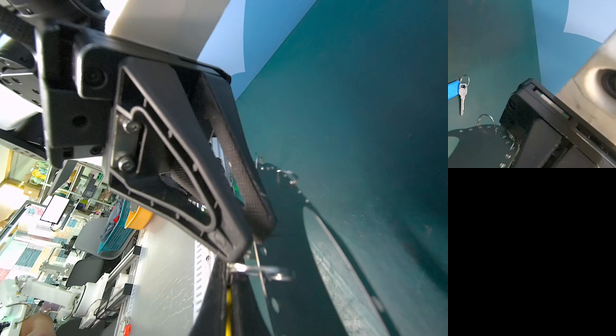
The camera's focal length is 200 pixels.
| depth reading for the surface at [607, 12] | 65.5 centimetres |
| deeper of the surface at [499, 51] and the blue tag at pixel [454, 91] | The surface at [499, 51] |
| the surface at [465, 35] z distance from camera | 34.0 centimetres |
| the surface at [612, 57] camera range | 7.4 centimetres |
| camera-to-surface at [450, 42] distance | 30.2 centimetres |
